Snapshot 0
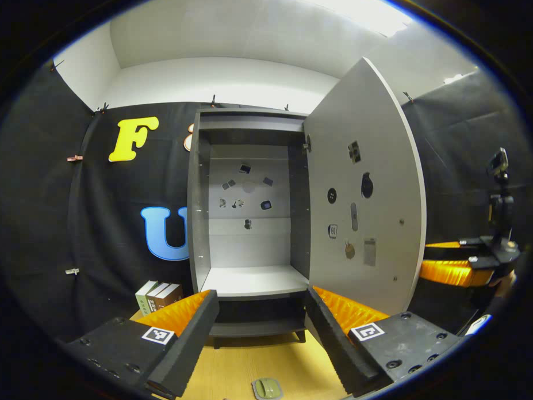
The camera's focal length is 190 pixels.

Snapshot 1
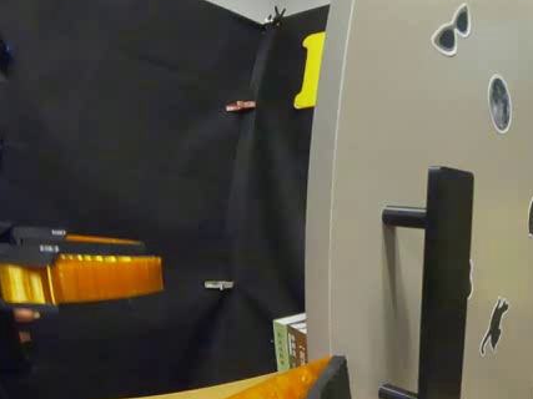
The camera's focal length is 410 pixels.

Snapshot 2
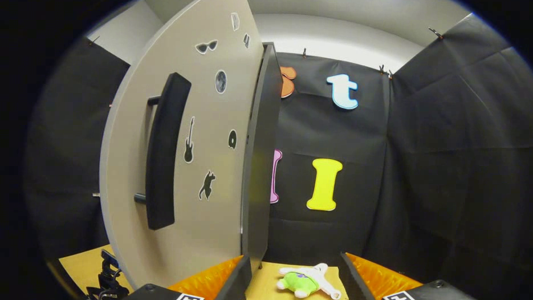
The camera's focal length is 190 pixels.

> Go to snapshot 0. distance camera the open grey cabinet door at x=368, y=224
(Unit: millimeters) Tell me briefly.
Somewhere near 282 mm.
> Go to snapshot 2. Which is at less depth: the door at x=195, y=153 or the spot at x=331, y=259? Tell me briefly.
Closer: the door at x=195, y=153
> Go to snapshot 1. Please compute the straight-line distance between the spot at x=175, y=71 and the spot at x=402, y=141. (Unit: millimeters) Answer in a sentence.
It comes to 1285 mm.
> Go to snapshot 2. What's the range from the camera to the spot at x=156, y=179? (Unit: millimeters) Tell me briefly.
Maybe 114 mm.
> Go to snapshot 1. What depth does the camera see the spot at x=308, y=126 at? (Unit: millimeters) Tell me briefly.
Around 1234 mm.
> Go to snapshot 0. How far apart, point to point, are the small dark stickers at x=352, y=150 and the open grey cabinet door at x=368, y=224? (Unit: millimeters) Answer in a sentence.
That's roughly 165 mm.
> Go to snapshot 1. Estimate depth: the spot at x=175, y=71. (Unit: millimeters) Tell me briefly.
1311 mm.
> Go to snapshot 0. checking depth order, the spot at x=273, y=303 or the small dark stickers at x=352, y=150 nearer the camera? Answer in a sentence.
The small dark stickers at x=352, y=150 sit closer.
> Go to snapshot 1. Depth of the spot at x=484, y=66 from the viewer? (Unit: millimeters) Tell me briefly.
Roughly 225 mm.
